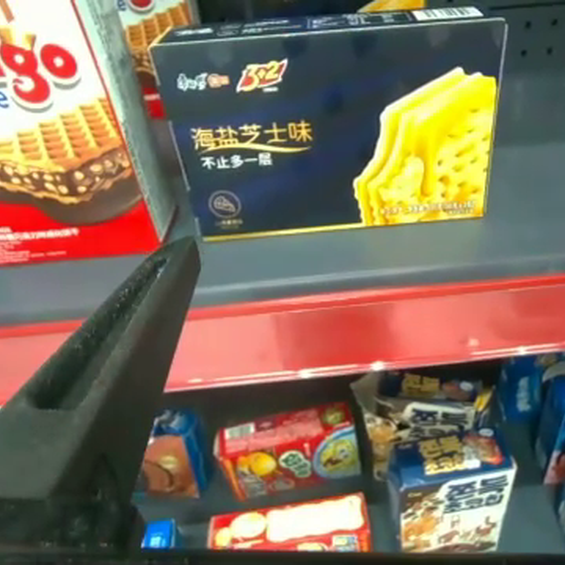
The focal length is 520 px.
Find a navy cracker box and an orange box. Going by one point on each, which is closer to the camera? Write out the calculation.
Navy cracker box: at (331, 109), depth ≈ 23.9 cm
Orange box: at (289, 449), depth ≈ 53.9 cm
Compare the depths: 23.9 < 53.9
Closer to the camera: navy cracker box
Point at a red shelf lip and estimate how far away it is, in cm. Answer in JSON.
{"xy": [405, 327], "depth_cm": 24.8}
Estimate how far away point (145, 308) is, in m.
0.097
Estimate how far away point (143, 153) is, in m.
0.257
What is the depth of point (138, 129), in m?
0.254
